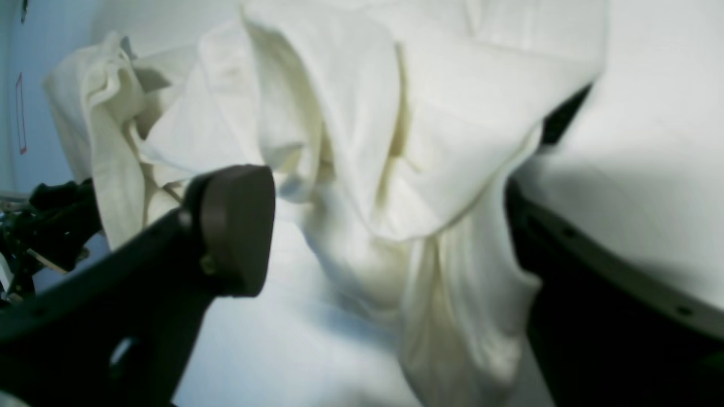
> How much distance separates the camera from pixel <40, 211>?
10.3in
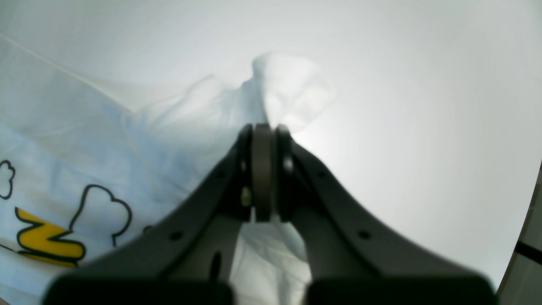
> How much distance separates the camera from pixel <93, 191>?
7.9in
